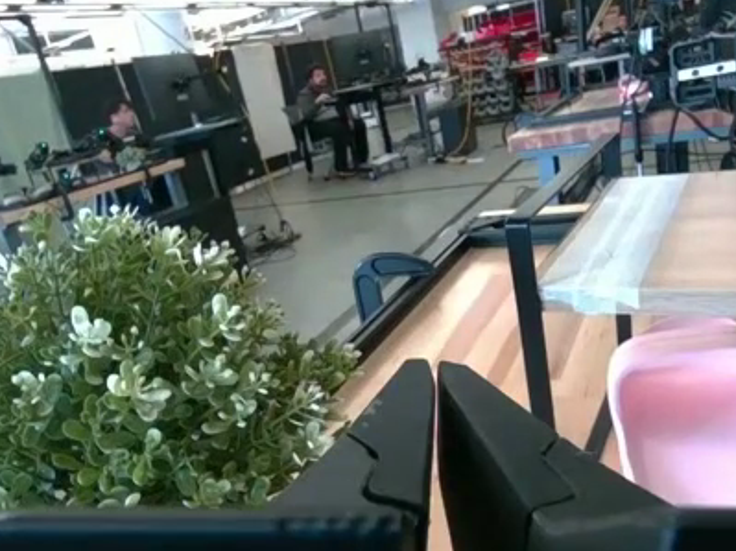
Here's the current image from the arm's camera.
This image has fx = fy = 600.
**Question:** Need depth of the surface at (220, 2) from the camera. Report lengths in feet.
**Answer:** 15.8

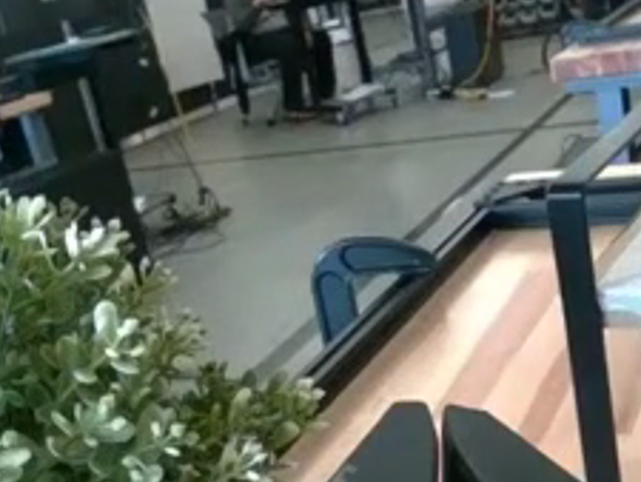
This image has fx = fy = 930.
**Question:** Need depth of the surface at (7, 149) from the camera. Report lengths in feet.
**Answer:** 12.6

